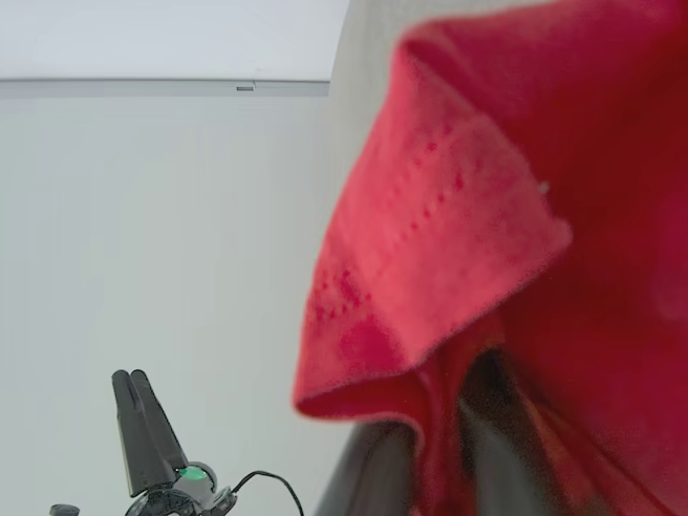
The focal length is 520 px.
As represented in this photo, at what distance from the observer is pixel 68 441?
0.853 meters

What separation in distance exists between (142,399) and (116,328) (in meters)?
0.564

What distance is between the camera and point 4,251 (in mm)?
897

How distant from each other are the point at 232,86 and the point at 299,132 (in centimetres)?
15.2

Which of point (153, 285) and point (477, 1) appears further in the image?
point (153, 285)

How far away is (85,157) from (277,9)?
0.412 metres

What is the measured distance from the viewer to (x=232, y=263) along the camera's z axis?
0.960 metres

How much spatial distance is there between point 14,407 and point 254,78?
0.700 m

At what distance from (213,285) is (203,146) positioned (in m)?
0.300

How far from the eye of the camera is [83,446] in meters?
0.851

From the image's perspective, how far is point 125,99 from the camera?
44.39 inches

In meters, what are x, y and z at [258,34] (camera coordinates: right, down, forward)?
(-0.139, -0.376, 0.925)

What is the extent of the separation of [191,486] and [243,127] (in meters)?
0.852

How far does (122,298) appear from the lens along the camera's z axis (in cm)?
91.9

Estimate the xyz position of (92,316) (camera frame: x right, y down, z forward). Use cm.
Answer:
(-40.1, 9.6, 90.3)

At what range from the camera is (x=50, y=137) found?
95.4 centimetres

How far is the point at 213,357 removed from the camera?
2.971 feet

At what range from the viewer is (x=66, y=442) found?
33.57 inches

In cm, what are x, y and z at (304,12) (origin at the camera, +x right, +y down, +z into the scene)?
(-5.8, -39.1, 86.4)
